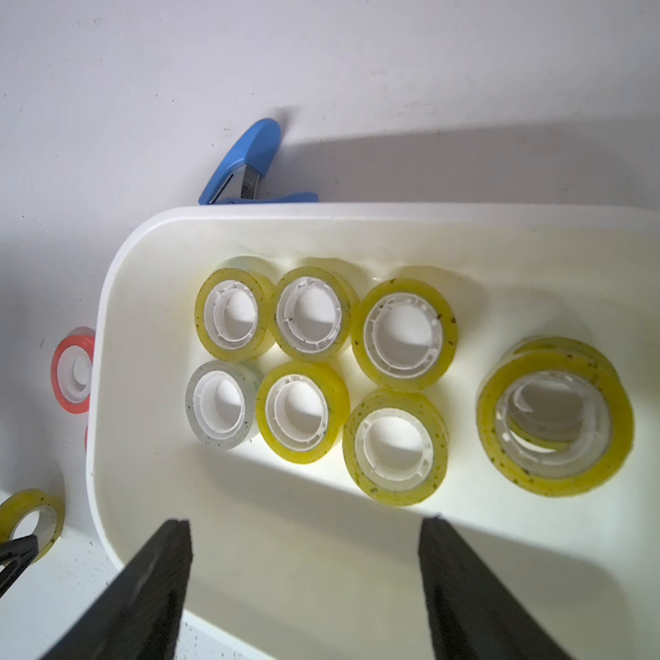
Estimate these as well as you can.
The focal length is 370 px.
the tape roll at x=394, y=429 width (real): 4.7 centimeters
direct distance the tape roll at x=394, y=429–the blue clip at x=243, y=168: 15.3 centimeters
